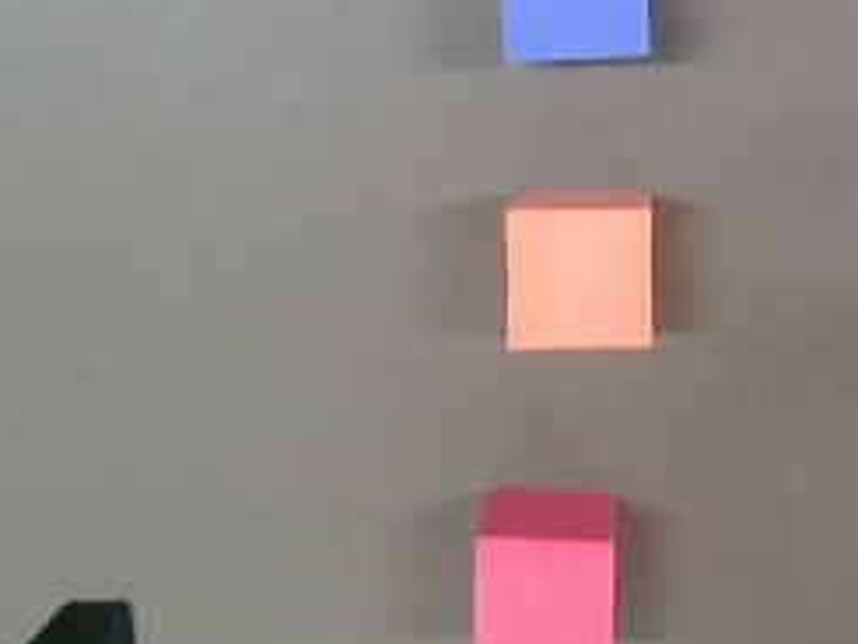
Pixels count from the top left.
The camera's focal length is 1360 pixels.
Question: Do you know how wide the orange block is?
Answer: Roughly 59 millimeters.

